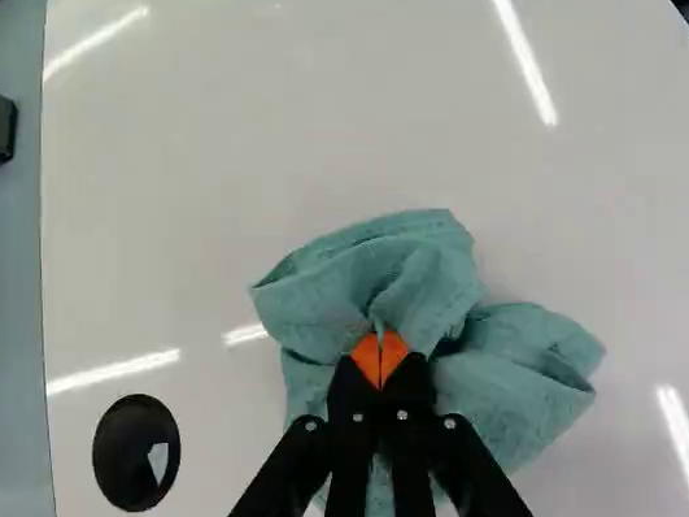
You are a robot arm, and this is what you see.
> If I'm looking through this camera, how far away is the green towel seen at column 398, row 273?
Approx. 17.1 cm.
> If I'm looking through this camera, how far away is the dark round inset seen at column 135, row 452?
Approx. 24.2 cm.
> If I'm looking through this camera, how far away is the spot at column 561, row 174?
Approx. 20.5 cm.
> If I'm looking through this camera, how far away is the spot at column 501, row 487?
Approx. 8.7 cm.
> If I'm looking through this camera, how far away is the spot at column 540, row 160?
Approx. 21.2 cm.
> If I'm looking through this camera, how far away is the spot at column 408, row 339?
Approx. 15.7 cm.
